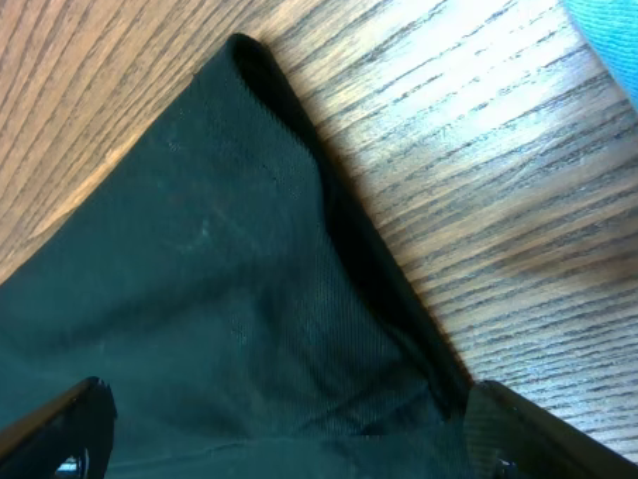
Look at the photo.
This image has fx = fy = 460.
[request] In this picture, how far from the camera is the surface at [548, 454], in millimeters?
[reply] The surface at [548, 454] sits about 68 millimeters away.
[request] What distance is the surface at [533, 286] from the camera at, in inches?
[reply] Close to 4.6 inches.
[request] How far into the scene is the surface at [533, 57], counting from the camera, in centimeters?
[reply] About 10.2 centimeters.
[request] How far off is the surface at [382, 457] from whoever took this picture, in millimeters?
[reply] Close to 153 millimeters.
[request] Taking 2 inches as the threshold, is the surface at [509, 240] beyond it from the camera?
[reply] Yes
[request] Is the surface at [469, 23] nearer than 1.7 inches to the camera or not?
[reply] No
